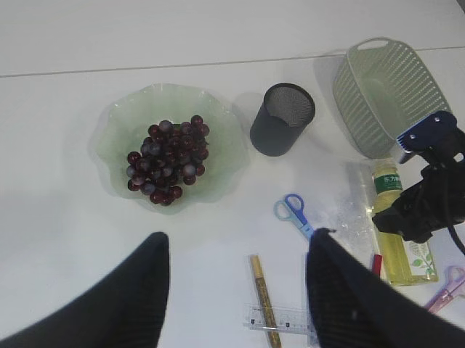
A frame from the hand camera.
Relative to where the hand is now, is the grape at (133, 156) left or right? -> left
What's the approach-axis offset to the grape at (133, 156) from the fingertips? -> 35.6 cm
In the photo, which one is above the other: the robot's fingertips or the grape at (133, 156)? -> the grape at (133, 156)
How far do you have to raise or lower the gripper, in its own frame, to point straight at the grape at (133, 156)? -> 9.5 cm down
